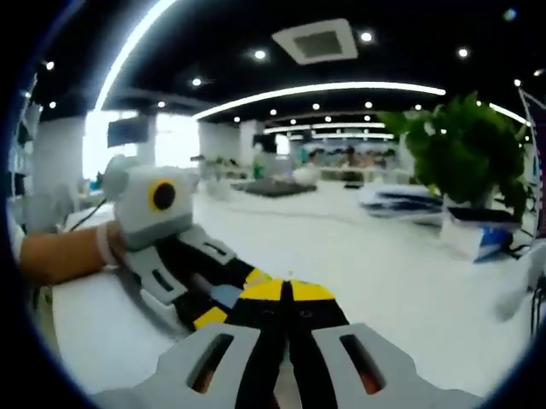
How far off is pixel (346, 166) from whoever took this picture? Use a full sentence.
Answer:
Looking through the camera, pixel (346, 166) is about 10.7 feet away.
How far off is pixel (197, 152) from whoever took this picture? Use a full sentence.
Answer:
Looking through the camera, pixel (197, 152) is about 15.3 feet away.
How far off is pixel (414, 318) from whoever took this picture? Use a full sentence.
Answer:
Looking through the camera, pixel (414, 318) is about 0.3 feet away.
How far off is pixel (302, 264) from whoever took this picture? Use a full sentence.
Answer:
Looking through the camera, pixel (302, 264) is about 0.7 feet away.
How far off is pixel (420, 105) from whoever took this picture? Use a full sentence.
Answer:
Looking through the camera, pixel (420, 105) is about 11.6 feet away.
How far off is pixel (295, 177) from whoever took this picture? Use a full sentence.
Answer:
Looking through the camera, pixel (295, 177) is about 2.4 feet away.
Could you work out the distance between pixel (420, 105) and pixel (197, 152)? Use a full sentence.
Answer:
Pixel (197, 152) lies at a distance from pixel (420, 105) of about 21.6 feet.
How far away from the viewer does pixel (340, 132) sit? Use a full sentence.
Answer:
Pixel (340, 132) appears at a camera distance of 15.9 feet.
